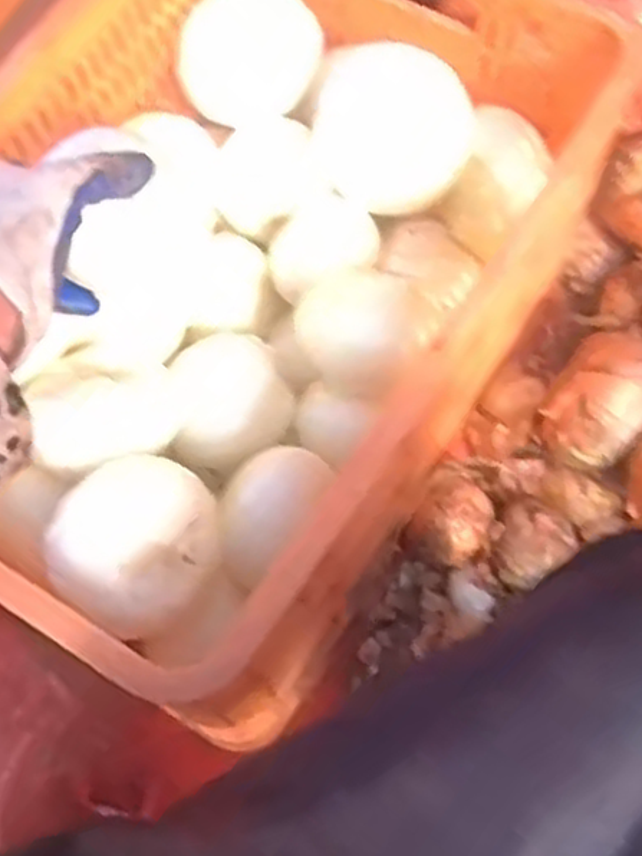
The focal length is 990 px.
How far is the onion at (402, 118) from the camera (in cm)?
71.9
